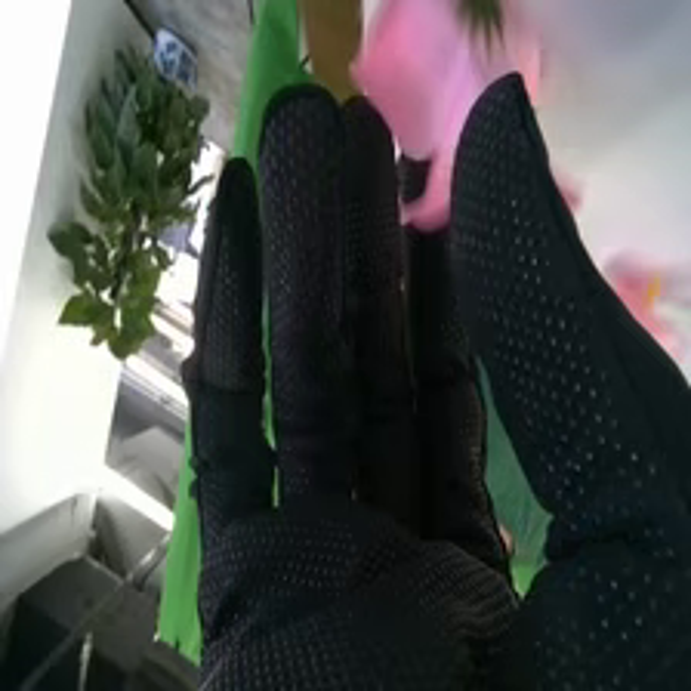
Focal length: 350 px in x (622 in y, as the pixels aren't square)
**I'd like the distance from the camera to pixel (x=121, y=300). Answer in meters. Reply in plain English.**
The range from the camera to pixel (x=121, y=300) is 2.507 m.

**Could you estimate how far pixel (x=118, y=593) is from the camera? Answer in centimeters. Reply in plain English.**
Measured from the camera, pixel (x=118, y=593) is 259.4 cm away.

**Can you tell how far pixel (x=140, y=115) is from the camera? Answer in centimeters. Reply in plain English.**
In camera coordinates, pixel (x=140, y=115) has a depth of 236.3 cm.

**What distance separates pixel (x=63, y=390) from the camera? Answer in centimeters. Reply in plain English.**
Looking through the camera, pixel (x=63, y=390) is about 243.8 cm away.

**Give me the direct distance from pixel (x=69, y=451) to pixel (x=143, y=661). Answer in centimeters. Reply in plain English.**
distance from pixel (x=69, y=451) to pixel (x=143, y=661) is roughly 105.2 cm

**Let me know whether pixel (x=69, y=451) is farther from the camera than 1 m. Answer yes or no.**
yes

